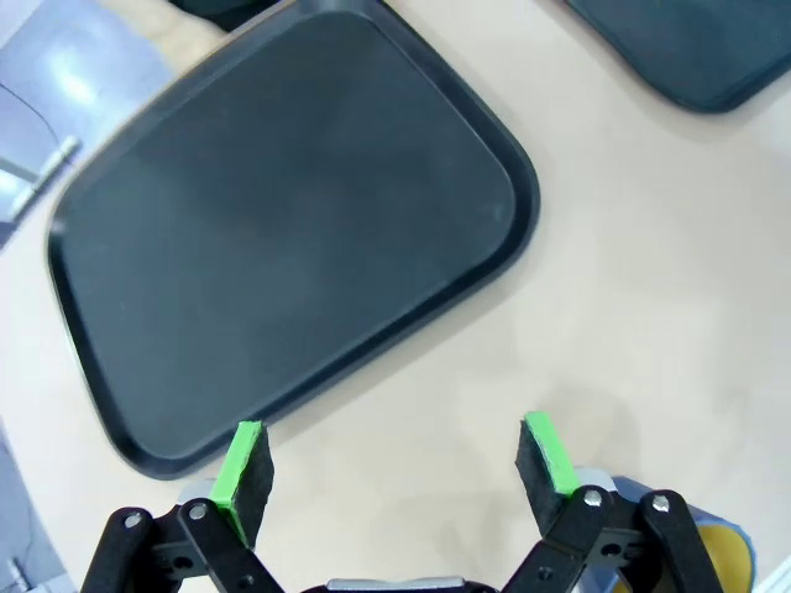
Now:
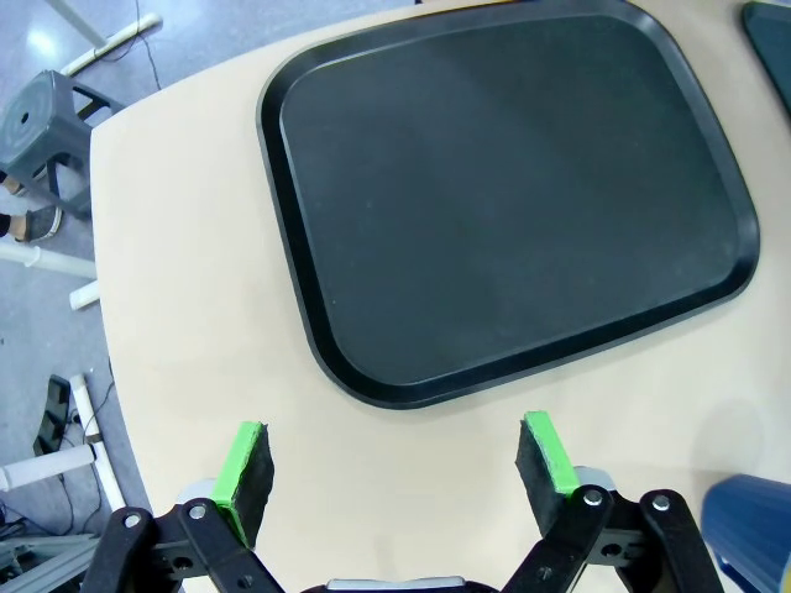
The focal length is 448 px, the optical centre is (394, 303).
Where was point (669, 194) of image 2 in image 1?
[394, 181]
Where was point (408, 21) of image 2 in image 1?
[131, 122]
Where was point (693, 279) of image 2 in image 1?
[447, 266]
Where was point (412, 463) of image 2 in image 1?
hidden
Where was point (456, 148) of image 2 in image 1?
[175, 228]
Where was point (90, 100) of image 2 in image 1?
hidden
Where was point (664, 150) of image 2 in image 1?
[382, 133]
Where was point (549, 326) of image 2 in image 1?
[281, 371]
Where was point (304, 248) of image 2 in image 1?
[91, 356]
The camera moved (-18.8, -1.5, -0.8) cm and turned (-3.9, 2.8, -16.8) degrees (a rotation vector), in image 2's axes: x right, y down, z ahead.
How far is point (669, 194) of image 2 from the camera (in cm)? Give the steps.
In image 1: (394, 181)
Lens distortion: too large to triangulate
Depth ≈ 27.6 cm
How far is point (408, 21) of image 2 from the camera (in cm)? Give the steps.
In image 1: (131, 122)
Lens distortion: too large to triangulate
Depth ≈ 29.1 cm
